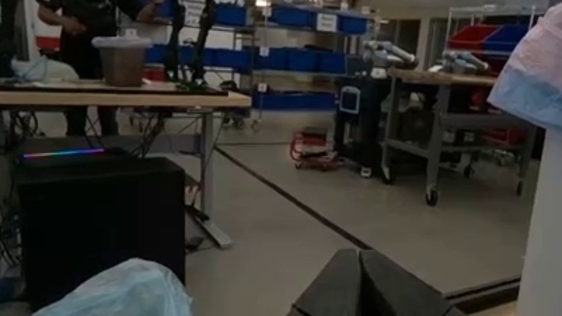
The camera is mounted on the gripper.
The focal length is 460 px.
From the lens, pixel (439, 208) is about 3.37 meters away.
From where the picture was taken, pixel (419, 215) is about 3.22 meters away.
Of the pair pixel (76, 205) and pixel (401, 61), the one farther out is pixel (401, 61).
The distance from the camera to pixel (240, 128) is 5.33 meters.
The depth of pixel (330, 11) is 4.49 meters.
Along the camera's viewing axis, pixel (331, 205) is 3.34 meters out.
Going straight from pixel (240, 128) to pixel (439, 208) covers 2.67 meters.
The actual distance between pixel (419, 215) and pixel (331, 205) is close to 0.65 meters.
